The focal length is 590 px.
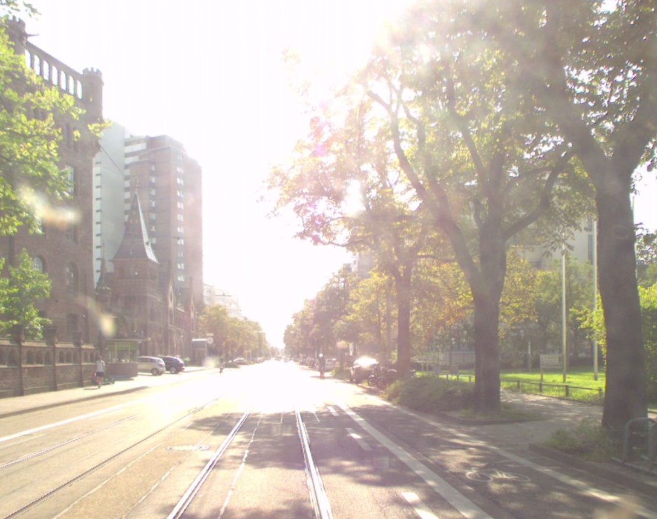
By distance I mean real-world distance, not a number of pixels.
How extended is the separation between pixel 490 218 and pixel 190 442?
9657 mm

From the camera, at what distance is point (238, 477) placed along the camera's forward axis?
724 cm

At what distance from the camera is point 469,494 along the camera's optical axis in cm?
625

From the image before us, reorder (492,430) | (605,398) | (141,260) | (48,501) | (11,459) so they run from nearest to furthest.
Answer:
(48,501) < (11,459) < (605,398) < (492,430) < (141,260)

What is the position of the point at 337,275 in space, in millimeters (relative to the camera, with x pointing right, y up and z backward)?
(716, -1665, -55389)

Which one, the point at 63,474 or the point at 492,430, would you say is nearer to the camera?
the point at 63,474

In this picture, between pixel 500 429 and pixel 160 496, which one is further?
pixel 500 429

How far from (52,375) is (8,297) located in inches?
167

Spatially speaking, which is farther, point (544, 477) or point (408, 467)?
point (408, 467)

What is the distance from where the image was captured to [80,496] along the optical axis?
6222mm

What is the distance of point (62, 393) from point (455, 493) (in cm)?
2334

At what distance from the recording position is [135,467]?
7.79 m

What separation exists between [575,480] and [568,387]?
18251mm

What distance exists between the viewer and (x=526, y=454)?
9508 mm

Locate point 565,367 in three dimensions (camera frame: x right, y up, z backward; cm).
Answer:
(1096, -500, -2726)

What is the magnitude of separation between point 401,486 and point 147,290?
59.7m

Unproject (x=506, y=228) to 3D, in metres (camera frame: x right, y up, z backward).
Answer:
(4.87, 0.77, -16.78)

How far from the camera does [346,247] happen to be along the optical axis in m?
25.0

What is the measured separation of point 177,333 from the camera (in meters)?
78.7

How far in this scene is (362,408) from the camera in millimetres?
18089

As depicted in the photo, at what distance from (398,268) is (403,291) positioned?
1.50m

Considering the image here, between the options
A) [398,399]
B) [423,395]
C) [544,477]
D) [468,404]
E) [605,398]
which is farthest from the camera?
[398,399]

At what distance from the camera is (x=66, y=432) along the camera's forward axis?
12.2 meters
